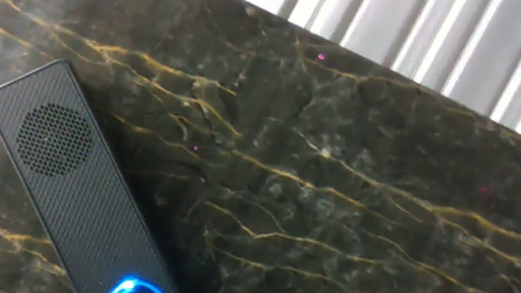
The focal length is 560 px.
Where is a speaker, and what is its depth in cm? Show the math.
Position in the image: (39, 109)
Edge pixels: (48, 233), (129, 193)
Span in the image = sqrt((129 - 48)**2 + (233 - 193)**2) = 90 px
True span ~ 5.5 cm
Distance from the camera = focal length * true span / span in the image = 560 * 5.5 / 90 = 34.2 cm
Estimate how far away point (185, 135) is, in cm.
39.4
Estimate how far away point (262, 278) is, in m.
0.397
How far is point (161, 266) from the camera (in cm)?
34.3
